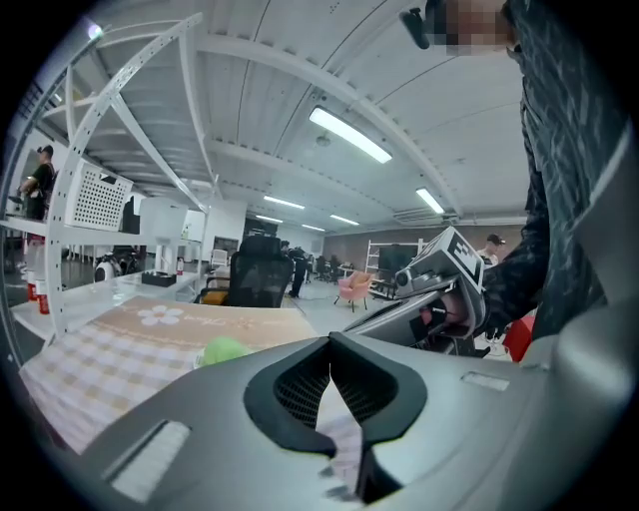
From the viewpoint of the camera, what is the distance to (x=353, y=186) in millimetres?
3453

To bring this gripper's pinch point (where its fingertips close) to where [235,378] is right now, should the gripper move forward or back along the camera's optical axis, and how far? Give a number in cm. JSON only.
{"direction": "back", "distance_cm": 5.7}

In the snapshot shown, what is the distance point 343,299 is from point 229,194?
16.850 ft

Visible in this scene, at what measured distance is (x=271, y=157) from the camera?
8.589 feet

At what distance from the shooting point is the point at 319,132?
1.929m

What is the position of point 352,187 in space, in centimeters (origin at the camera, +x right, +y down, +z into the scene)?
(77.0, -173.2, 351.4)

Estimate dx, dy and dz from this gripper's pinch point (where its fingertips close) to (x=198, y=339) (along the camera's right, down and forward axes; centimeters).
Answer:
(-37.0, 19.1, 22.4)

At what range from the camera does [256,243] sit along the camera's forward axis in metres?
1.105

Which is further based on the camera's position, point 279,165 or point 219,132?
point 279,165

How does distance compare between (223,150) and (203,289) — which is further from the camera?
(223,150)

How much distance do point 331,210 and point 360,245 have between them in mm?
1658

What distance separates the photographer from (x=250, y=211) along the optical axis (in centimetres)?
510.9

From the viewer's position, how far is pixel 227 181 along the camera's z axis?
377.4 centimetres

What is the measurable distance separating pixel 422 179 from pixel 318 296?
3631 millimetres

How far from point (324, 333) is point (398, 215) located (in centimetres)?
400.9

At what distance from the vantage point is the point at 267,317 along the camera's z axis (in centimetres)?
60.1

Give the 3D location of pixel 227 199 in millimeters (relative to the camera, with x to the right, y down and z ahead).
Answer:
(-3550, -2159, 4907)

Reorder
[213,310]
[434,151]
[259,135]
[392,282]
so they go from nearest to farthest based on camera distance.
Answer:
1. [213,310]
2. [434,151]
3. [259,135]
4. [392,282]

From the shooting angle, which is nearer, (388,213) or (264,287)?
(264,287)

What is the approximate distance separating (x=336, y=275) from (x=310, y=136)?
441.1cm

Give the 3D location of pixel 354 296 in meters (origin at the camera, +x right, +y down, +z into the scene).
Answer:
(0.729, 0.896, 3.232)

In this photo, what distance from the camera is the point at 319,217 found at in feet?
17.583

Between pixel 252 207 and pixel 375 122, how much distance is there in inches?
194.57

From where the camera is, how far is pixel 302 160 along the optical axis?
2.715 metres

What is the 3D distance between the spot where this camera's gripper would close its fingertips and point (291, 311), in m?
0.675

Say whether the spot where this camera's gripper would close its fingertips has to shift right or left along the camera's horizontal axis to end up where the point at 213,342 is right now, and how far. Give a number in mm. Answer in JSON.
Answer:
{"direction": "left", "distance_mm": 266}

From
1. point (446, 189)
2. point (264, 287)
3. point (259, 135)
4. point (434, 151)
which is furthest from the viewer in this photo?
point (446, 189)
